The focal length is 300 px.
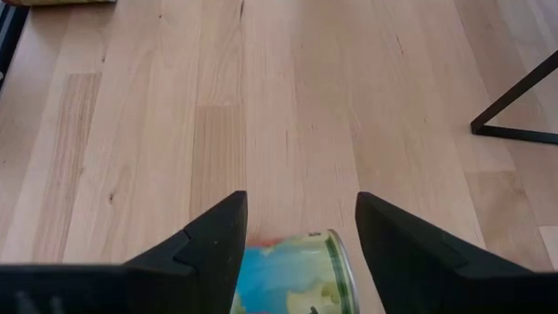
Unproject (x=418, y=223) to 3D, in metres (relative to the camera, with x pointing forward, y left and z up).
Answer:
(0.079, -0.036, -0.017)

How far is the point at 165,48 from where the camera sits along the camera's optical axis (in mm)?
304

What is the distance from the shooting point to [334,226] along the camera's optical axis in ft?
0.79

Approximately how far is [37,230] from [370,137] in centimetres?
28.6

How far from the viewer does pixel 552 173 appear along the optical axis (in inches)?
10.43

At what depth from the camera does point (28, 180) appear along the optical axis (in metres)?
0.25

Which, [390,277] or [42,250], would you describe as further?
[42,250]

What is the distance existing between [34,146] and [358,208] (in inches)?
11.40

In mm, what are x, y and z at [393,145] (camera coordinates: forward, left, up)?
(271, -102, 10)

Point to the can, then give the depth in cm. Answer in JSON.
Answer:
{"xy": [294, 277], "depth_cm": 16.6}

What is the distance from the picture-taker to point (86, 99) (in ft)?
0.91

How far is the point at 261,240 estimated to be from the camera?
236 mm

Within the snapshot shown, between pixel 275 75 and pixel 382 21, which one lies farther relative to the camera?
pixel 382 21

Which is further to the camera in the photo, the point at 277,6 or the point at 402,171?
the point at 277,6

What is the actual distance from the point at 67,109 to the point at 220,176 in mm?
161

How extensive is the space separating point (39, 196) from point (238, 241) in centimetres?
24.1

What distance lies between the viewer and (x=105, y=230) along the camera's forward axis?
0.769ft

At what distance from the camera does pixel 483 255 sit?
0.206ft
